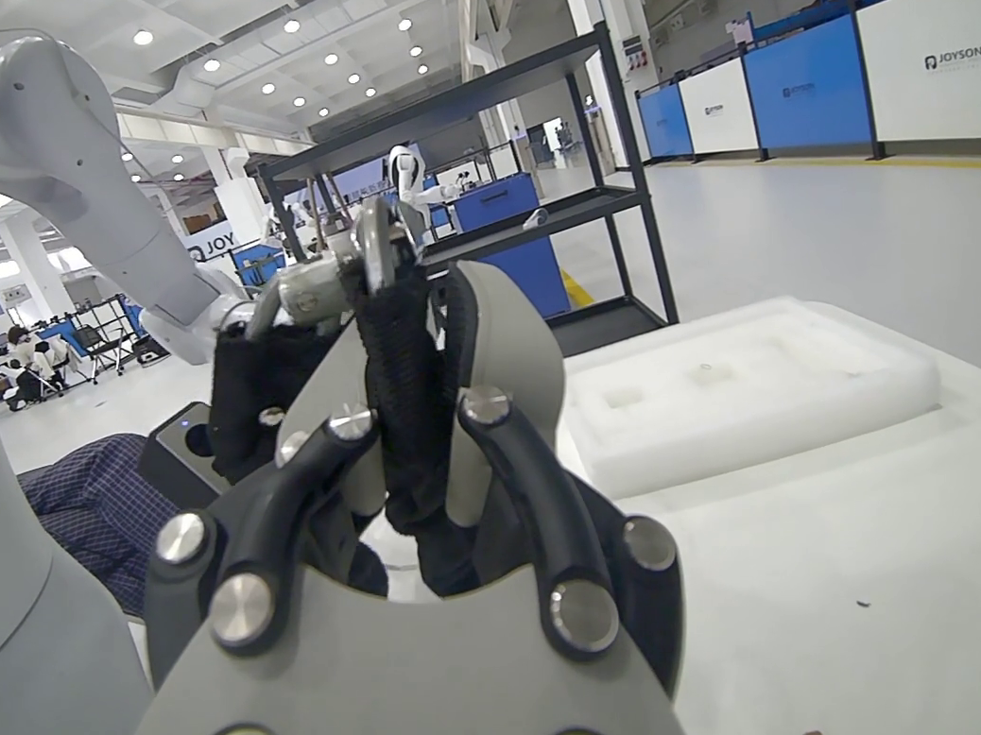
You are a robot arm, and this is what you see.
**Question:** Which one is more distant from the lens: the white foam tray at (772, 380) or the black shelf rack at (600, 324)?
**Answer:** the black shelf rack

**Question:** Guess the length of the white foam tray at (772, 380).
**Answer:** 30.8 cm

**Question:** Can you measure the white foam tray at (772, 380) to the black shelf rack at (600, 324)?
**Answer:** 81.8 cm

